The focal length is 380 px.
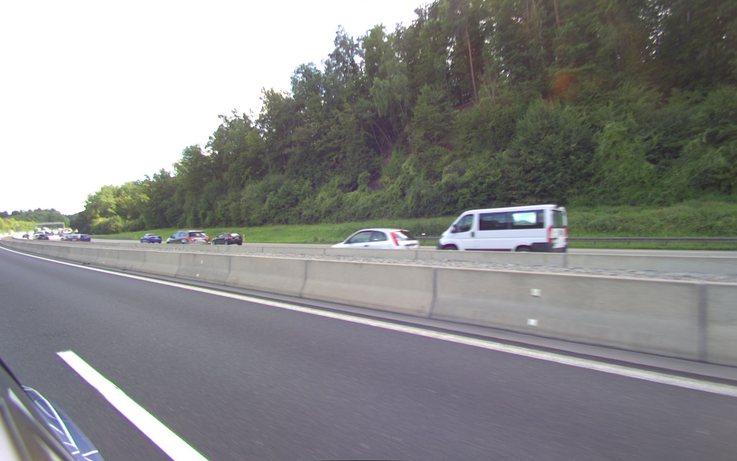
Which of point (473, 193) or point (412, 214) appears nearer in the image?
point (473, 193)

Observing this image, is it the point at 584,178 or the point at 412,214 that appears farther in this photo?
the point at 412,214

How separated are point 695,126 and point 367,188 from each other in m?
42.5

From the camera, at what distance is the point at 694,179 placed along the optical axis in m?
34.0

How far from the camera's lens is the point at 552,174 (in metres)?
40.8

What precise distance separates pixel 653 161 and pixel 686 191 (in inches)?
213

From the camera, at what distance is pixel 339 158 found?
73632 millimetres

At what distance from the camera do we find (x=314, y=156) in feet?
257

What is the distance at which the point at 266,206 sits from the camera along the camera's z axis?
73228 mm

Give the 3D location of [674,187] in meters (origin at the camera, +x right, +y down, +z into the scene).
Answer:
(28.29, -3.71, 34.75)

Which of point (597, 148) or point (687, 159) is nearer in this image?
point (687, 159)

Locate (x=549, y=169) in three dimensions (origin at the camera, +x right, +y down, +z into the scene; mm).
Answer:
(20048, -6177, 41059)

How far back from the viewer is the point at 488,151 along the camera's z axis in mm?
49851

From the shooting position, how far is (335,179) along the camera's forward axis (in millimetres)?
67817

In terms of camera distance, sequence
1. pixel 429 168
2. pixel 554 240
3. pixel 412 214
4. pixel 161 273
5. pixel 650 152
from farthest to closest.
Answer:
pixel 429 168 > pixel 412 214 > pixel 650 152 > pixel 161 273 > pixel 554 240

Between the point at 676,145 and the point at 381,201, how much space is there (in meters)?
35.0

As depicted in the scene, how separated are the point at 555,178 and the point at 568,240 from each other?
30.5 m

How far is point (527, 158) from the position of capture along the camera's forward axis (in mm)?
42725

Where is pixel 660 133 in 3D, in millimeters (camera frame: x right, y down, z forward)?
(29366, -9168, 37730)

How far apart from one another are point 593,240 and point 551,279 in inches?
340

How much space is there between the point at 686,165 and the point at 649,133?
5.09m

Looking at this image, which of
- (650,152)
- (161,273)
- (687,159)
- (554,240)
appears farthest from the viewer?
(650,152)

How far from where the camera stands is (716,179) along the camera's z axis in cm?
3294
